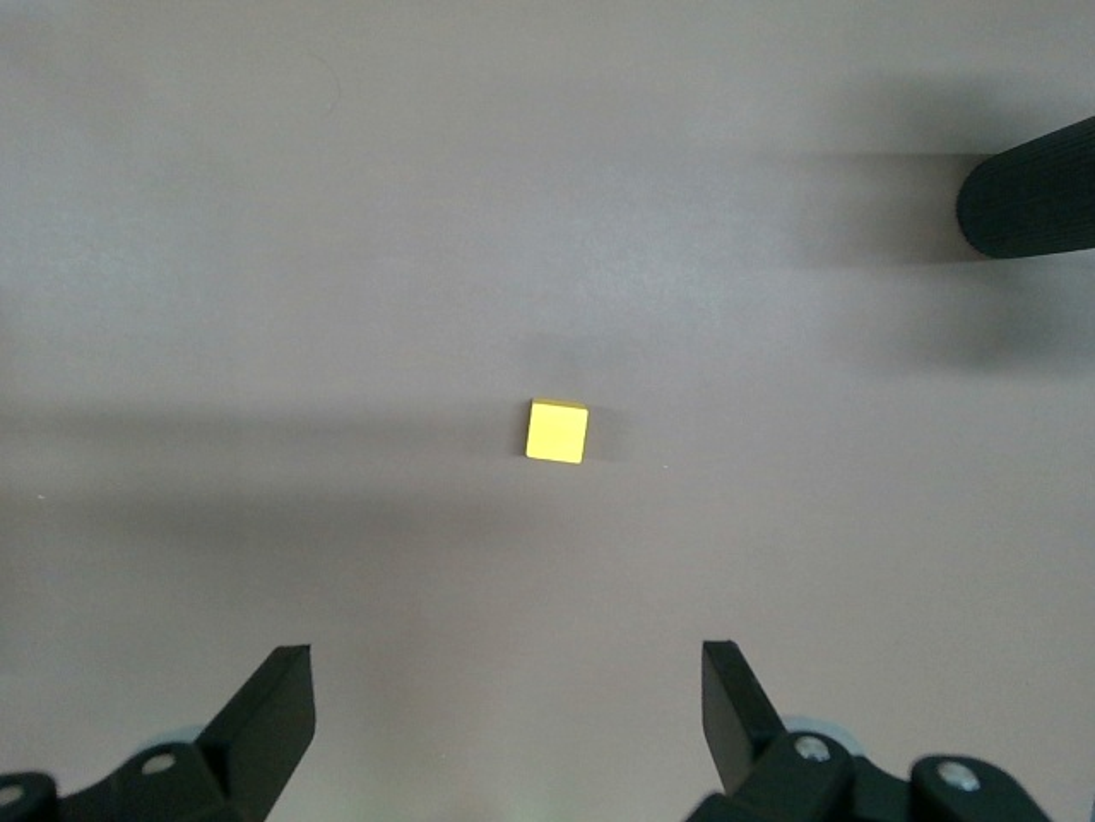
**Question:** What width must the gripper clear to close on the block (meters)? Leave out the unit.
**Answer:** 0.053

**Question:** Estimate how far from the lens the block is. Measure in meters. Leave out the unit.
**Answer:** 0.590

